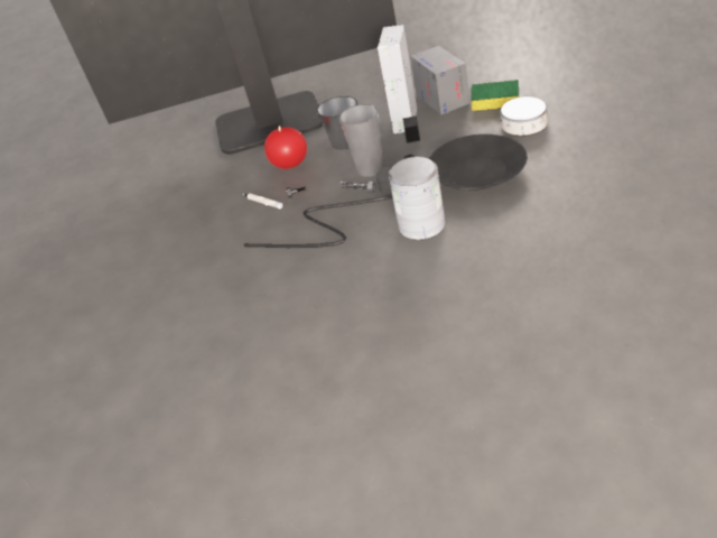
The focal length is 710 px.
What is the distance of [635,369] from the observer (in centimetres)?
84.4

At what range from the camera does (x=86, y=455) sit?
2.999 feet

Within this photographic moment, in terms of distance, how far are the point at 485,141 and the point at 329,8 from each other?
1.368 ft

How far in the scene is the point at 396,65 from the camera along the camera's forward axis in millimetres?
1278

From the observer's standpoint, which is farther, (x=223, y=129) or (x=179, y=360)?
(x=223, y=129)

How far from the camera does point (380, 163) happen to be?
1.267 meters

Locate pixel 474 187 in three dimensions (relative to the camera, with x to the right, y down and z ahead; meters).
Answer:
(0.193, -0.135, 1.175)

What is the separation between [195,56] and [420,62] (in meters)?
0.435

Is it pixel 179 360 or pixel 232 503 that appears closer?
pixel 232 503

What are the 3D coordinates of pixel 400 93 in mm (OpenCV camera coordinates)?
(78, -324, 1313)

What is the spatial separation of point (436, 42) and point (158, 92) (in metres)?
0.649

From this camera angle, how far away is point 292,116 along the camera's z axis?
148.5cm

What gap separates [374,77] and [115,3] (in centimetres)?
55.0

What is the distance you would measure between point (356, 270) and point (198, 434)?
33.8 centimetres

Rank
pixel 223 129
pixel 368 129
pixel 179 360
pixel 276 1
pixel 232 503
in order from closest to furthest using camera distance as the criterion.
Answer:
pixel 232 503
pixel 179 360
pixel 368 129
pixel 276 1
pixel 223 129

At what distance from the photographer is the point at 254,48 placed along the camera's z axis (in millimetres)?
1370

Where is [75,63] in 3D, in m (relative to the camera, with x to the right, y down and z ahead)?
(-0.778, -0.566, 1.986)

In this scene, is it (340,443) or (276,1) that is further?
(276,1)

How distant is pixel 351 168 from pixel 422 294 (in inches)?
14.93

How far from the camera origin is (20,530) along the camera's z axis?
2.781 feet

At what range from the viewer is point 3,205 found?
4.761 feet

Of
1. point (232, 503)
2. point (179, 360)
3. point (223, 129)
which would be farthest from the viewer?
point (223, 129)

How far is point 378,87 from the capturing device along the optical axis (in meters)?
1.530
